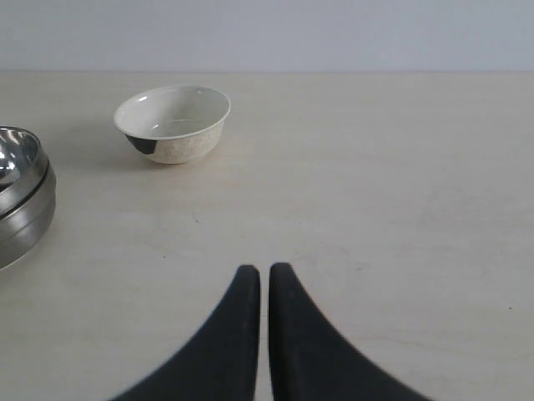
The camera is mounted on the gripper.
Q: Distance, please: fingertips to the small cream-white bowl @ column 173, row 124.
A: 412 millimeters.
